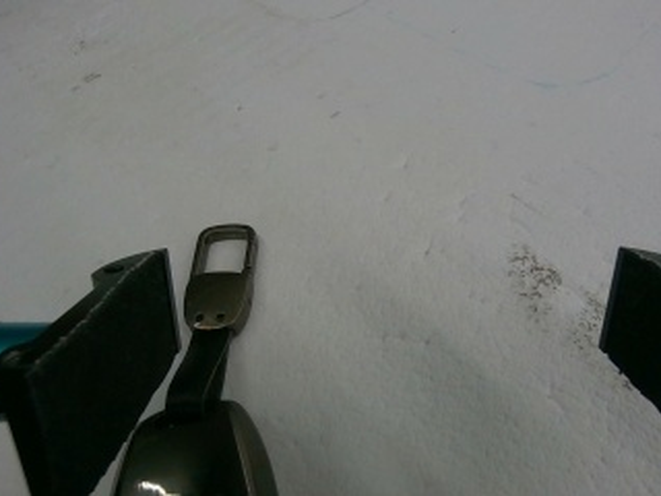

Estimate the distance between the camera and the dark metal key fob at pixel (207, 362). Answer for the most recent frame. 0.127 m.
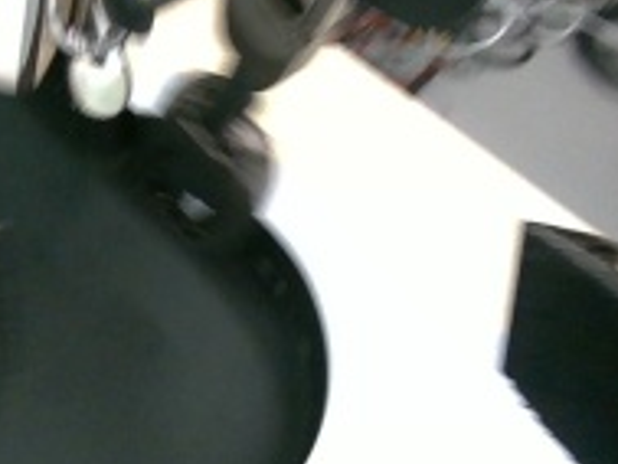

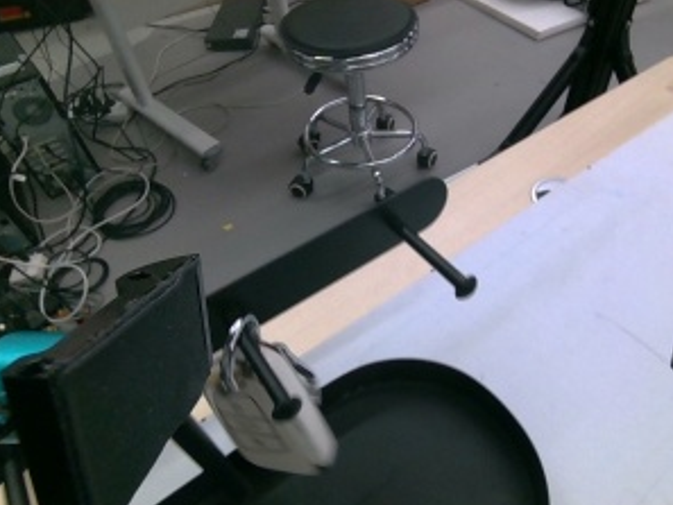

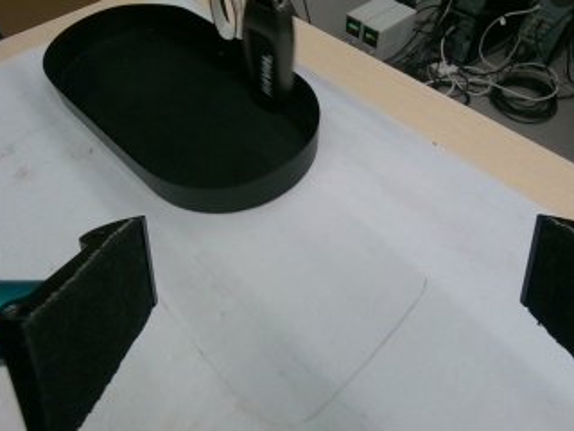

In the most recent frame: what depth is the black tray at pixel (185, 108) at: 0.357 m.
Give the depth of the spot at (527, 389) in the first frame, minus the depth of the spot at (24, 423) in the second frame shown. -0.101 m.
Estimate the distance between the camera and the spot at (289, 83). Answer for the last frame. 0.319 m.
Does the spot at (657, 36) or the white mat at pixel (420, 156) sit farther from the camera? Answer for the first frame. The spot at (657, 36).
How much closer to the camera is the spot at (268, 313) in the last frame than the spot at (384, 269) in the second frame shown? 0.052 m.
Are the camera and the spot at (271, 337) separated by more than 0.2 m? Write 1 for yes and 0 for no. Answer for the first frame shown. 0
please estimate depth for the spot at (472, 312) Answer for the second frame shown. 0.290 m.
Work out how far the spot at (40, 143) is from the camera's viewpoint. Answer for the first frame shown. 0.200 m.
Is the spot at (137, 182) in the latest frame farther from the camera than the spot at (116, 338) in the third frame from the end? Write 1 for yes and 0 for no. 1
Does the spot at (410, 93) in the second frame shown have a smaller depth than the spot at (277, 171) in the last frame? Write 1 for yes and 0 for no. 0
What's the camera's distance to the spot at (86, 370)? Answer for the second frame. 0.244 m.
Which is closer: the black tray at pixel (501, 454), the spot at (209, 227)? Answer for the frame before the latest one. The black tray at pixel (501, 454).
